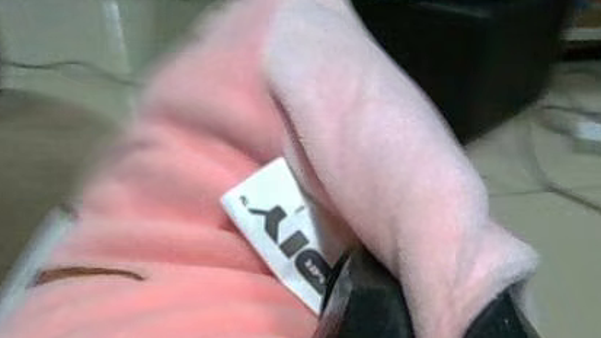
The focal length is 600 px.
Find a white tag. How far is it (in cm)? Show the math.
Location: (290, 230)
Edges: (263, 260), (323, 212)
Size in the image = √((323 - 263)² + (260 - 212)²) = 77 px
Actual size ≈ 1.4 cm
Distance from the camera = focal length · actual size / size in the image = 600 · 1.4 / 77 = 10.9 cm
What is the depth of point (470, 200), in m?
0.08
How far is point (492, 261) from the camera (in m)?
0.07
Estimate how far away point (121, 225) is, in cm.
12.7
